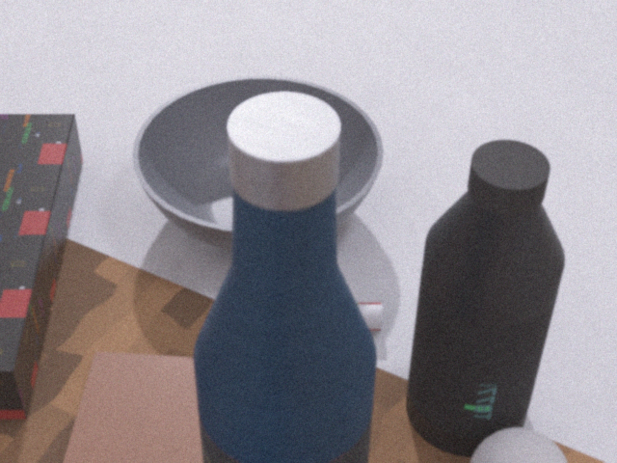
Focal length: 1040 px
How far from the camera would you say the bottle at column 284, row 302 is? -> Looking through the camera, the bottle at column 284, row 302 is about 300 mm away.
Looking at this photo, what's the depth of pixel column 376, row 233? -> The estimated depth of pixel column 376, row 233 from the camera is 585 mm.
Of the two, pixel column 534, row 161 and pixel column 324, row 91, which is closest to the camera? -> Looking at pixel column 534, row 161 and pixel column 324, row 91, the camera sits closer to pixel column 534, row 161.
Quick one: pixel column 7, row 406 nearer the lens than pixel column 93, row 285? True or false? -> True.
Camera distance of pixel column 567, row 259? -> From the lens, pixel column 567, row 259 is about 571 mm away.
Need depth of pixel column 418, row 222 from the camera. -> The z-distance from the camera to pixel column 418, row 222 is 592 mm.
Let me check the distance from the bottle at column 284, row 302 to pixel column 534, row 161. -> From the bottle at column 284, row 302 to pixel column 534, row 161 it is 141 mm.
